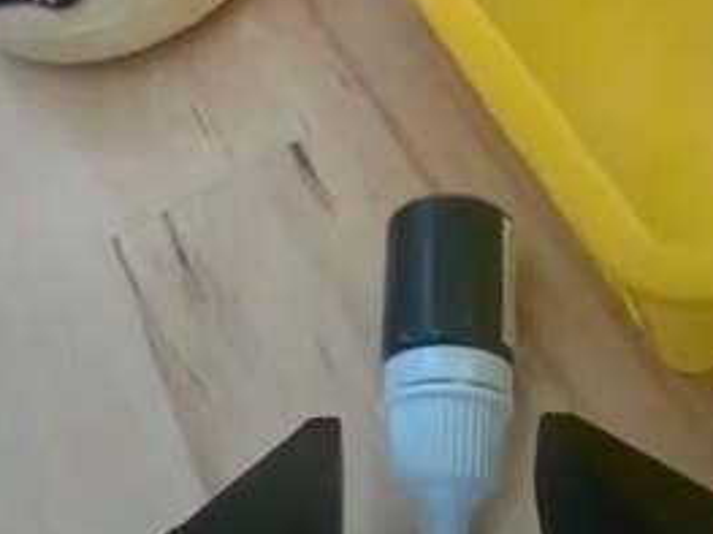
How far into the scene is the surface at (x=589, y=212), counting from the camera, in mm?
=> That's 74 millimetres.
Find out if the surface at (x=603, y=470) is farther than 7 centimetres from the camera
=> yes
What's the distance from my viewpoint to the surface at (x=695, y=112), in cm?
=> It's roughly 14.1 centimetres from the lens.
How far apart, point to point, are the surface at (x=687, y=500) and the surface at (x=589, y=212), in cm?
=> I'd say 2.8 centimetres.
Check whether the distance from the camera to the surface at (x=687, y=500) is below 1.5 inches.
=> no
